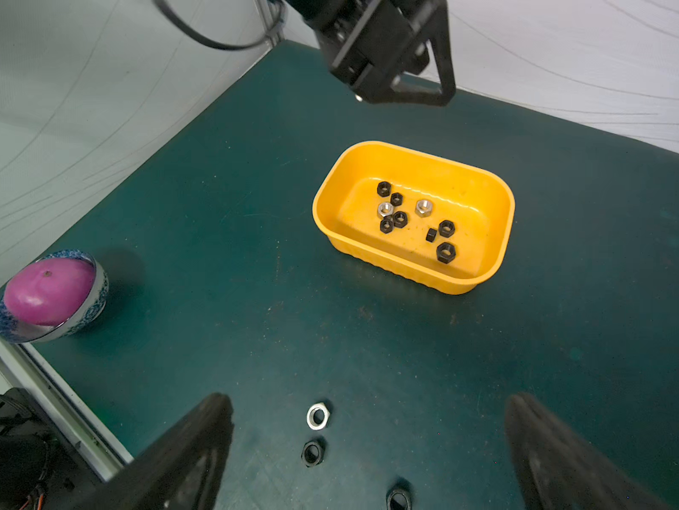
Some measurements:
Prompt: The shallow yellow box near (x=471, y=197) sits on which side of the fingers, left or right?
Response: right

Prompt: What's the approach-axis offset to the silver nut near (x=423, y=209) from the fingertips, in cm? Round it. Leave out the unit.
Response: 36

Prompt: What's the left-right separation from the fingertips to the silver nut near (x=423, y=209), in cm? Round it.
Response: 9 to the right

Prompt: How far are you from the black nut near (x=446, y=227)? Measure from the fingertips. I need it in cm. Round it. Leave out the unit.
Response: 37

